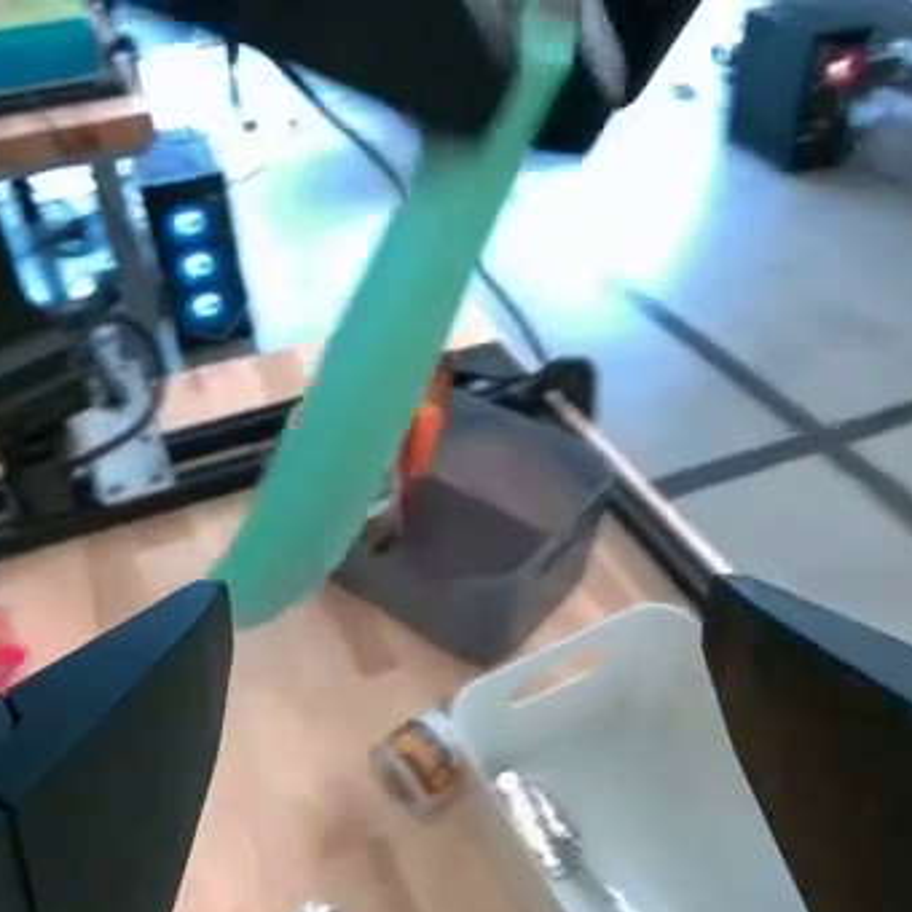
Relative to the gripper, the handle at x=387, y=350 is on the left.
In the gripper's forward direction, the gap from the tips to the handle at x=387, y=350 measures 1.8 cm.
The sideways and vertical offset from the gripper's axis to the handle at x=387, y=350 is 1.3 cm left and 3.1 cm up.
